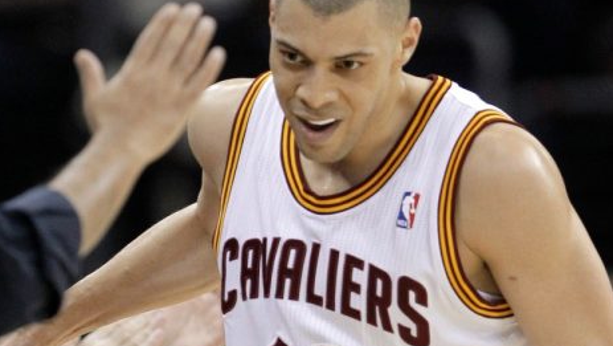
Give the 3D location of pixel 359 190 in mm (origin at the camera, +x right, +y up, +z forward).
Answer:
(126, -41, 9078)

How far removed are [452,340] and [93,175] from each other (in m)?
1.78

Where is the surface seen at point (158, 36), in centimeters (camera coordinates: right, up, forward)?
(-32, 29, 812)

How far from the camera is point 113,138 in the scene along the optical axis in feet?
24.6

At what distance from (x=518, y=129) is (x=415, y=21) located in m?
0.44

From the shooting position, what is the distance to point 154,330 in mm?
10806

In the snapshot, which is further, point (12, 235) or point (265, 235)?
point (265, 235)

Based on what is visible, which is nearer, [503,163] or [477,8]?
[503,163]

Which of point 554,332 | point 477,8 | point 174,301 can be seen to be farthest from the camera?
point 477,8

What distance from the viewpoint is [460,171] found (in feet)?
28.7

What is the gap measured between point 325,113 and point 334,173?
1.65 feet

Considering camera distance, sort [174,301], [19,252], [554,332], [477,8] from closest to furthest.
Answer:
[19,252] → [554,332] → [174,301] → [477,8]

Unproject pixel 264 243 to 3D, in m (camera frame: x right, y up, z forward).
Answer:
(-0.10, -0.17, 9.28)

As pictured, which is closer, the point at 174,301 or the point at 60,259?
the point at 60,259

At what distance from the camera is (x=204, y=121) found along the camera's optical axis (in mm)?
9977

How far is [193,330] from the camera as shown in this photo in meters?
11.1

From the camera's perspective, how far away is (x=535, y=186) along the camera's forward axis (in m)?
8.46

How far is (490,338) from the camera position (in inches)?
349

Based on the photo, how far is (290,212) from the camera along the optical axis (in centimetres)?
928

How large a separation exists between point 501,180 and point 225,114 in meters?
1.54

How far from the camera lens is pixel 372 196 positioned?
29.6 ft

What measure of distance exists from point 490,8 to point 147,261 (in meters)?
10.9

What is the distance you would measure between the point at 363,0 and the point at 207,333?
2584mm
